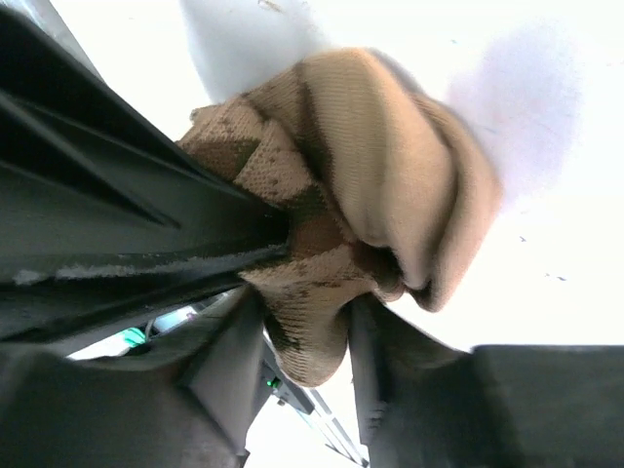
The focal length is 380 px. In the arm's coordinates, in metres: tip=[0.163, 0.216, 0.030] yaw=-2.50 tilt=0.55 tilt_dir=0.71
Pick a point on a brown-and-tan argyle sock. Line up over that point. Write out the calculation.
Brown-and-tan argyle sock: pixel (388, 190)
Where the gripper would land: (334, 241)
Error right in the picture ≈ 0.027 m
Error up in the picture ≈ 0.065 m
Picture right, in the arm's axes = (cos(yaw), sin(yaw)) = (cos(-2.50), sin(-2.50)) = (-0.801, -0.598)
Picture up, in the arm's axes = (-sin(yaw), cos(yaw)) = (0.598, -0.801)
Move = error right × picture right + error up × picture up = 0.027 × (-0.801, -0.598) + 0.065 × (0.598, -0.801) = (0.017, -0.068) m
New position = tip + move = (0.163, 0.216) + (0.017, -0.068) = (0.180, 0.148) m
Length of the move = √(0.017² + (-0.068)²) = 0.070 m
Lined up before the move (within 0.02 m)? 0.070 ≥ 0.02, so no
